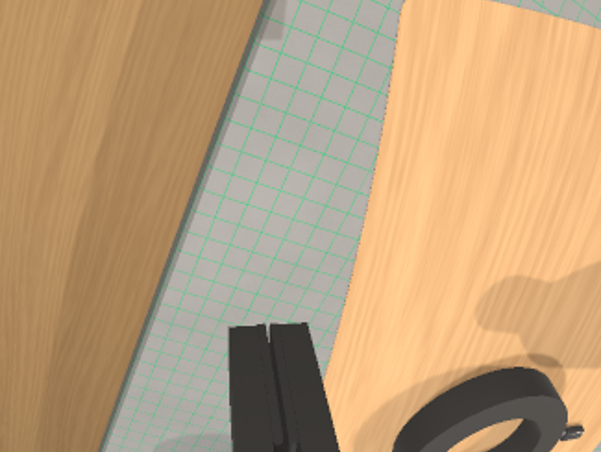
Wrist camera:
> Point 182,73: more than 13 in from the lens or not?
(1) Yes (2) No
1
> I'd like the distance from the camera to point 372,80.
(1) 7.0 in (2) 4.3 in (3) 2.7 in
1
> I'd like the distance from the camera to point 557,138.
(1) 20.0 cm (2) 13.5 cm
1
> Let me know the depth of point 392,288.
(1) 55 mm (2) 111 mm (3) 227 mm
3
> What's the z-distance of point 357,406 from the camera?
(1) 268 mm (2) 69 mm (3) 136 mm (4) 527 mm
1
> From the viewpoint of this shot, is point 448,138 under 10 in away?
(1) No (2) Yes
2
